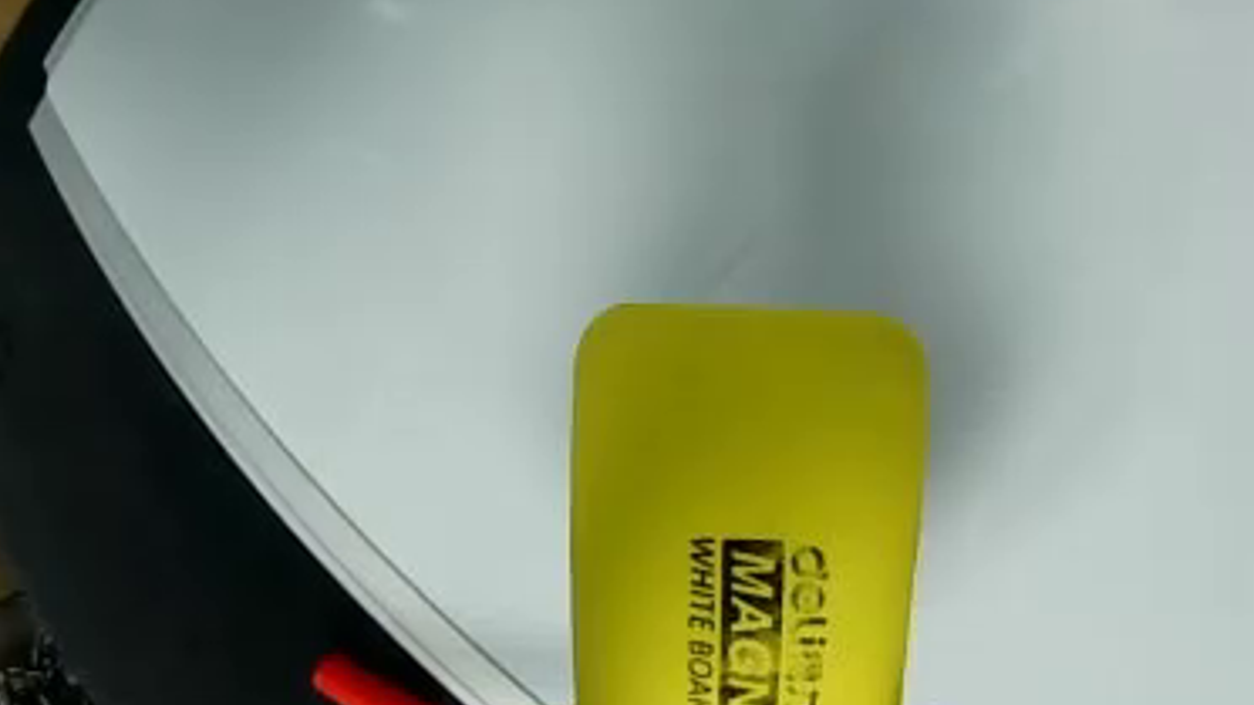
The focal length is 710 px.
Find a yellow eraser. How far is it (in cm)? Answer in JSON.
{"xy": [750, 440], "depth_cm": 8.7}
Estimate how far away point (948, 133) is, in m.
0.170
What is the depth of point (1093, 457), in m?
0.172
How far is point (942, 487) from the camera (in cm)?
17.4
